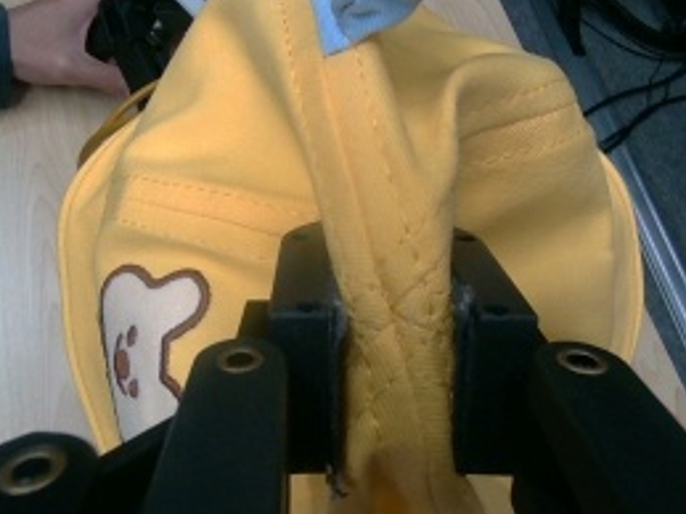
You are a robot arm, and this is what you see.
is the spot at (409, 202) further away than 11 centimeters from cam
=> no
Distance of the spot at (324, 107) from the lens in cm? Reply in plain English.
=> Seen from the camera, the spot at (324, 107) lies at a depth of 9.0 centimeters.
How far back from the lens is the hat located at (395, 234) in cm? Reply in plain English.
=> The camera is separated from the hat located at (395, 234) by 8.9 centimeters.
distance from camera to the spot at (546, 72) in cm? Reply in plain English.
=> The spot at (546, 72) is at a depth of 13.0 centimeters.
Looking at this photo, what's the depth of the spot at (578, 1) in cm? Reply in plain English.
=> Judging by eye, the spot at (578, 1) is 143.8 centimeters from the camera.
